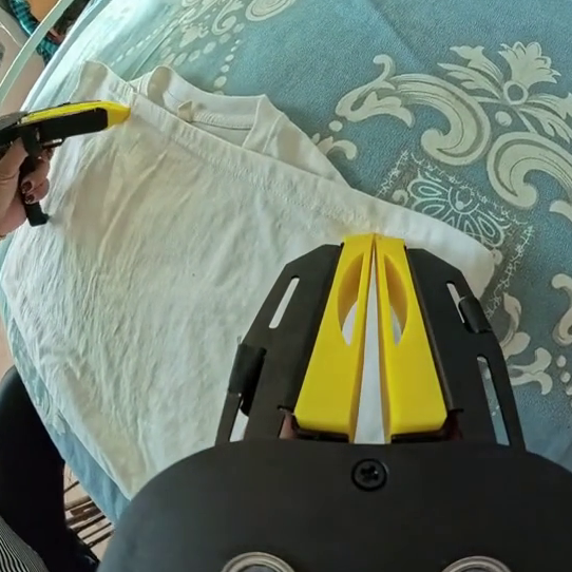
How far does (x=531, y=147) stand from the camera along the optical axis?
0.137 meters

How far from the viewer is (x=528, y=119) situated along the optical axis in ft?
0.447

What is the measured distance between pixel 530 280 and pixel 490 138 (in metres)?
0.103

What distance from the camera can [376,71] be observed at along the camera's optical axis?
0.605 feet

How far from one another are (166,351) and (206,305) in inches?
2.29

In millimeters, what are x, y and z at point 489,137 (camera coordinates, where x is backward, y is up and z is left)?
(-150, 101, -135)

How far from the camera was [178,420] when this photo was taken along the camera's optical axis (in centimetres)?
23.2

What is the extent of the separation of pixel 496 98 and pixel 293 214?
0.572 feet

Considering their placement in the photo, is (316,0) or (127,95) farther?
(127,95)

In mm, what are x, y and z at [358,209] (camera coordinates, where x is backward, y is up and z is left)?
(-178, 49, -45)

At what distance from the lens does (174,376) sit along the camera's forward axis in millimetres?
234

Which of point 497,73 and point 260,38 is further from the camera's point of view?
point 260,38

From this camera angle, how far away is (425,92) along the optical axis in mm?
168

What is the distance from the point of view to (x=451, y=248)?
0.151 metres

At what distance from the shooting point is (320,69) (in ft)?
0.669

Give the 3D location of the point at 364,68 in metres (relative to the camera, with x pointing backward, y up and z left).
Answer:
(-0.188, 0.174, -0.053)

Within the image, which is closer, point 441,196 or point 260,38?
point 441,196

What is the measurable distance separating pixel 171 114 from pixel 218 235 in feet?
0.485

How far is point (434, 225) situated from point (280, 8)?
0.935 ft

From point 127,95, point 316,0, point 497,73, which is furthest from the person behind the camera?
point 127,95

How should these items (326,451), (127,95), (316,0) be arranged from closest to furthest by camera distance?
(326,451) → (316,0) → (127,95)

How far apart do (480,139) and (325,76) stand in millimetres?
136

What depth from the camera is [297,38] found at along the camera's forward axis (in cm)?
21.6
